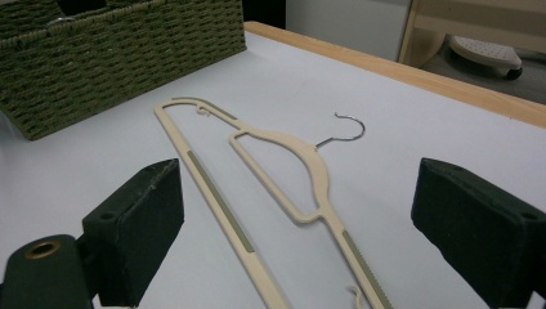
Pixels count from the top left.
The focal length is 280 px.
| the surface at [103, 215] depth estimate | 6.3 cm |
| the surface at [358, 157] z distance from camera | 30.4 cm |
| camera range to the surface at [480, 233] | 7.2 cm |
